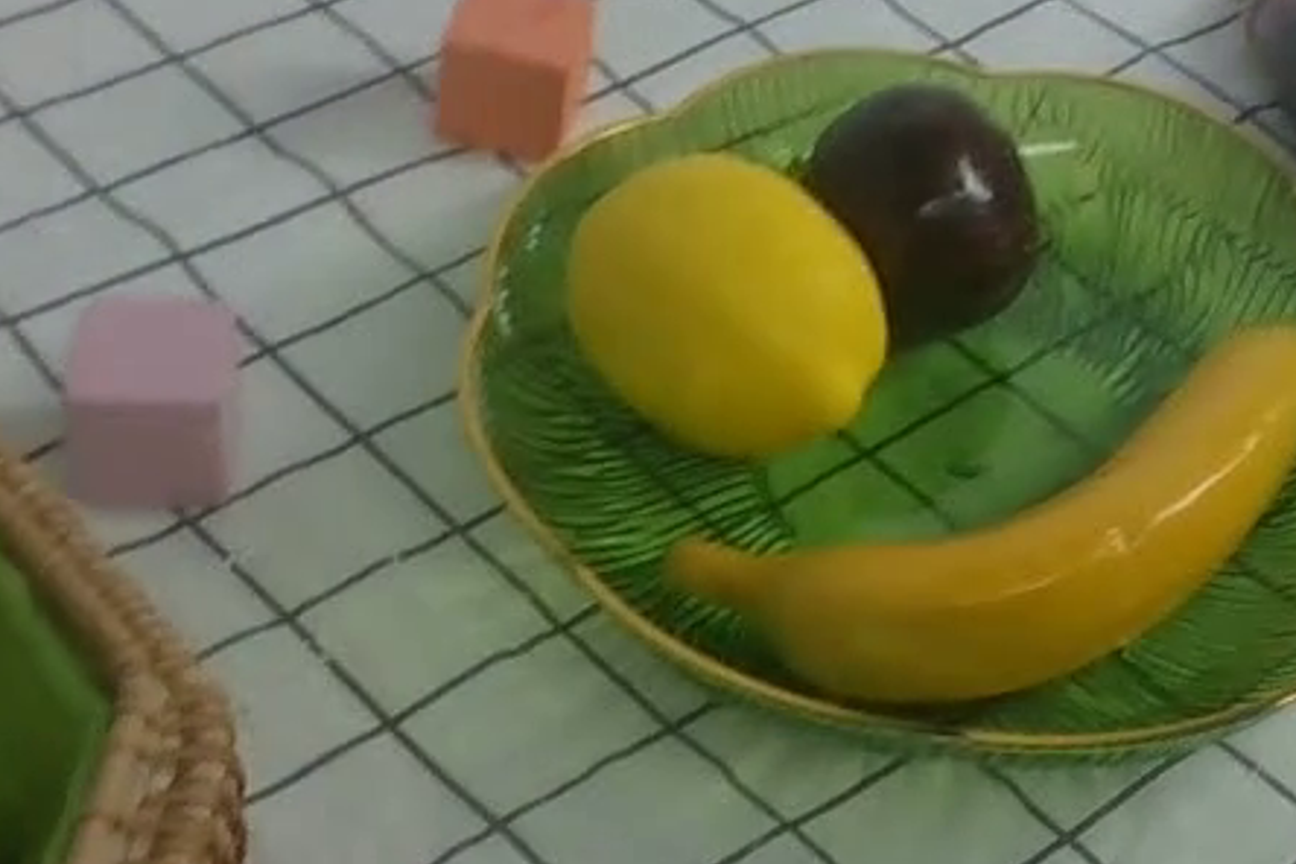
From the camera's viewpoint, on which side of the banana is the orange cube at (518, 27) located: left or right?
left

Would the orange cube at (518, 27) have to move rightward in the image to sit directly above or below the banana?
yes

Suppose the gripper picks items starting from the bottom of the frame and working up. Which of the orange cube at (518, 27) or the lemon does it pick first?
the lemon

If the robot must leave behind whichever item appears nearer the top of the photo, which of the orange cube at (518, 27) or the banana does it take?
the banana

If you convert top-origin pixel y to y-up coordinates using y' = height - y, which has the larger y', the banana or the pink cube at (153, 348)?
the pink cube

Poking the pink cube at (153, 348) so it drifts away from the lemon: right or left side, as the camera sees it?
right

